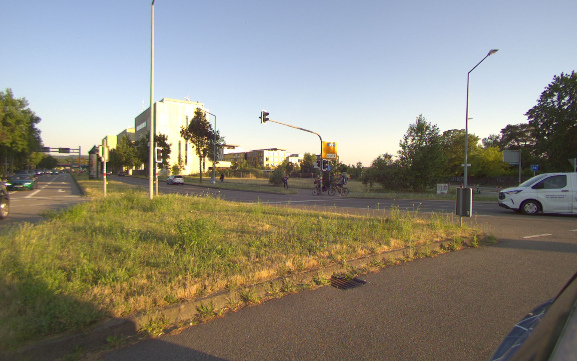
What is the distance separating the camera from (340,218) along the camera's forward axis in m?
8.93

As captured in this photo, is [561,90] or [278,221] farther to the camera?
[561,90]

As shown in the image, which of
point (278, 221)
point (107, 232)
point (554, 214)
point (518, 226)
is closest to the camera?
point (107, 232)

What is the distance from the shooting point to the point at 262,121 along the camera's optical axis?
70.4 ft

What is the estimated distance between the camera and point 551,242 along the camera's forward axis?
698 cm

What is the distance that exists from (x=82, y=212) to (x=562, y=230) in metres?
14.4

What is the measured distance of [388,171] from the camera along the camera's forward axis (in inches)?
1190

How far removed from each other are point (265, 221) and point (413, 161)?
27750mm

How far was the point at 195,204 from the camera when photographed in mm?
11872

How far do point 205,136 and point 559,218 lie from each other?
40355 mm

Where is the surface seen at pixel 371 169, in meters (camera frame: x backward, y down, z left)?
(-32.39, -0.77, -9.47)

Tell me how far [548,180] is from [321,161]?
15.6 meters

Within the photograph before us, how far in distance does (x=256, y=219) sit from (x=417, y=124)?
27609mm

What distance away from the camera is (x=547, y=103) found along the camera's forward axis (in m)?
52.0

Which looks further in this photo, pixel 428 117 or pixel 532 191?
pixel 428 117

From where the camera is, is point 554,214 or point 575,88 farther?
point 575,88

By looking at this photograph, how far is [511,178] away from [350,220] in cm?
6630

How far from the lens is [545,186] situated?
13.1 metres

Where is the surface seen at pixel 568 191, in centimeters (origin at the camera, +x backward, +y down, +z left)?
(-1287, 60, -1223)

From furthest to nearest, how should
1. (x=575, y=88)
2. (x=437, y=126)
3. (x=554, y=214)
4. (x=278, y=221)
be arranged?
(x=575, y=88) > (x=437, y=126) > (x=554, y=214) > (x=278, y=221)

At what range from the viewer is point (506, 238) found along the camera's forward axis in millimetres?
7426

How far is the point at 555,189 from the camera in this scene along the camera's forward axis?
13.1m

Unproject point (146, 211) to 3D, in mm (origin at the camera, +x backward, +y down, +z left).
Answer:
(-9711, 1094, 4497)
